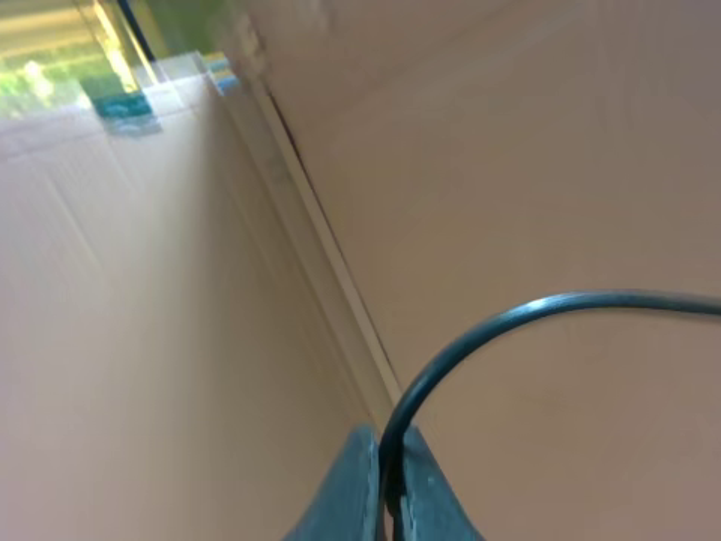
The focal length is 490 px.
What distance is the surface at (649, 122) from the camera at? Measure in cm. 25.9 cm.
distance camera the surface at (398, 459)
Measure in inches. 3.2 in.
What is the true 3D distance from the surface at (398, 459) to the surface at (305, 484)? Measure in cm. 49.1 cm.
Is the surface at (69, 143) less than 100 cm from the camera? Yep.
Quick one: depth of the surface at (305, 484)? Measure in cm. 52.7 cm.
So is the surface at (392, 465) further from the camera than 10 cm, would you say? Nope.
